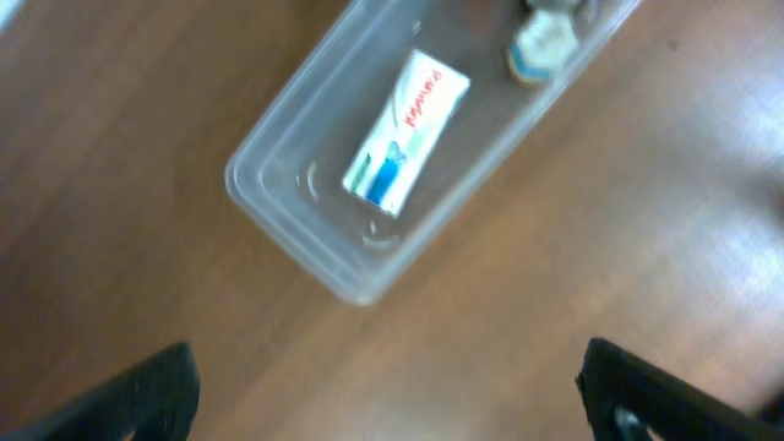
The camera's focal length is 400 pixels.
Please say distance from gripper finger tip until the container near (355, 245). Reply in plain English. Approximately 10.3 inches.
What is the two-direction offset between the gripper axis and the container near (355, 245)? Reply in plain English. The gripper should go 1.3 inches to the left and 4.1 inches down.
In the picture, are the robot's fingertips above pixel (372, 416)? Yes.
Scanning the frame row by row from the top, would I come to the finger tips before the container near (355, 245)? No.
